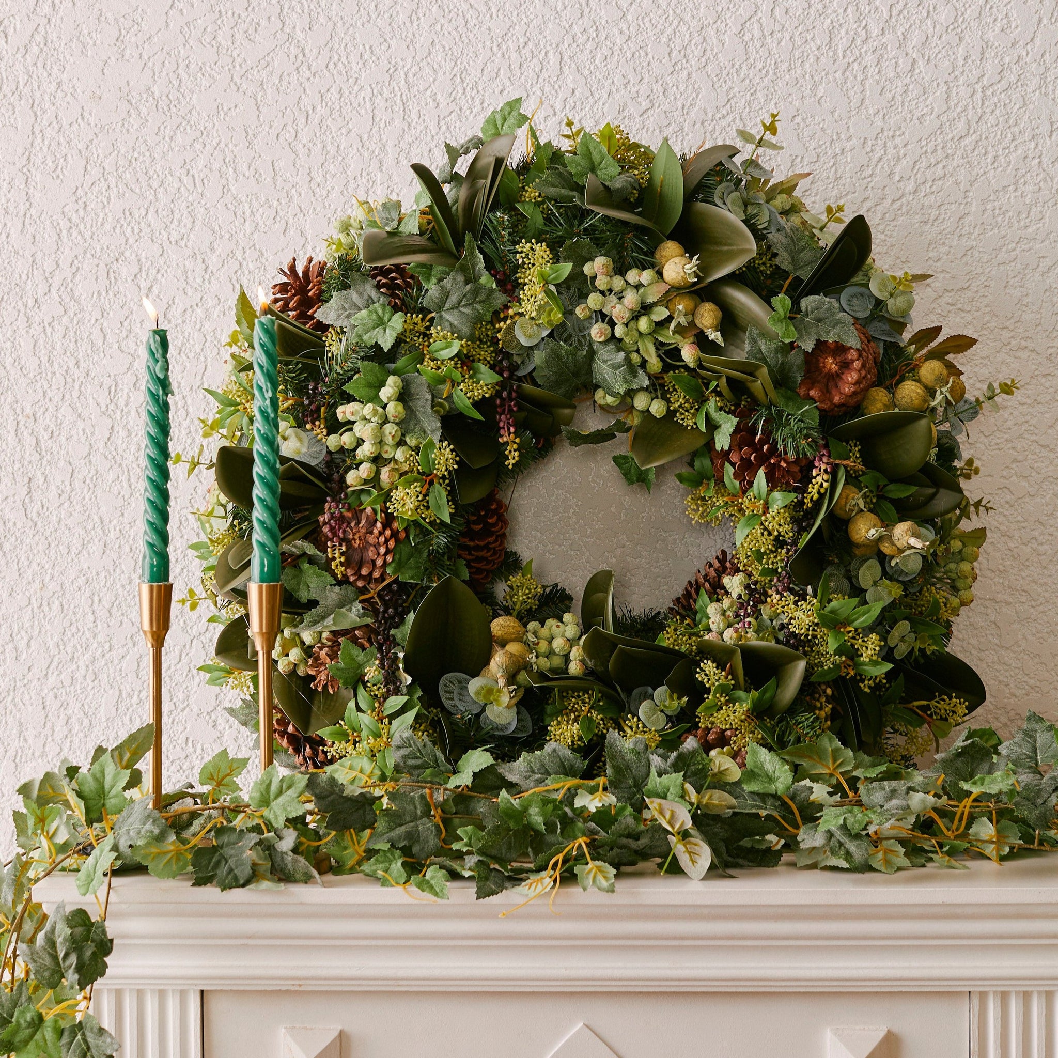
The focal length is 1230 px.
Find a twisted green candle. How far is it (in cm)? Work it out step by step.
Location: (265, 454)
Edge pixels: (265, 316), (265, 583)
Span in the image = 583 - 316 = 267 px
True span: about 19.2 cm
Distance from the camera = focal length * true span / span in the image = 1230 * 19.2 / 267 = 88.4 cm
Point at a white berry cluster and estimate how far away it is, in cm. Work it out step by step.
Location: (373, 438)
Edge pixels: (370, 485), (390, 375)
Span in the image = sqrt((390 - 370)^2 + (485 - 375)^2) = 112 px
True span: about 9.2 cm
Distance from the camera = focal length * true span / span in the image = 1230 * 9.2 / 112 = 101.0 cm
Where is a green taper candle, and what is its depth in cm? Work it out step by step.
Location: (157, 459)
Edge pixels: (146, 298), (155, 582)
Span in the image = sqrt((155 - 146)^2 + (582 - 298)^2) = 284 px
True span: about 21.2 cm
Distance from the camera = focal length * true span / span in the image = 1230 * 21.2 / 284 = 91.8 cm
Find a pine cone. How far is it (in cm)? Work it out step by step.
Location: (485, 539)
Edge pixels: (476, 586), (493, 489)
Span in the image = sqrt((493 - 476)^2 + (586 - 489)^2) = 98 px
True span: about 8.5 cm
Distance from the camera = focal length * true span / span in the image = 1230 * 8.5 / 98 = 106.7 cm
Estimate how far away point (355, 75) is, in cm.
117.9
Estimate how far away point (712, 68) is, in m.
1.16
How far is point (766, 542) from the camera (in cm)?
102.5
